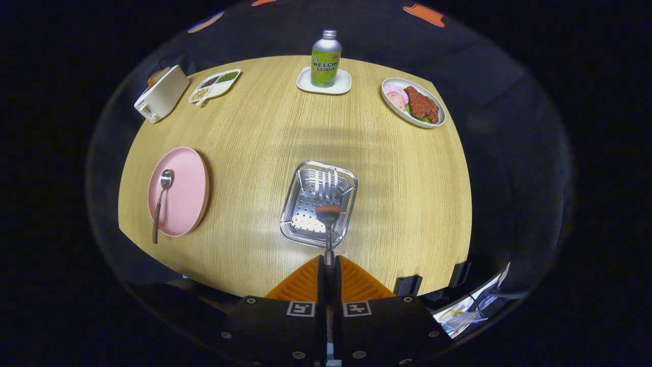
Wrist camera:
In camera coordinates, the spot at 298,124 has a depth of 12.1 inches.
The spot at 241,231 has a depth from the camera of 10.2 inches.
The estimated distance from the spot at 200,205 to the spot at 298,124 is 10.5 inches.
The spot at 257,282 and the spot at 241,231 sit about 4.6 inches from each other.
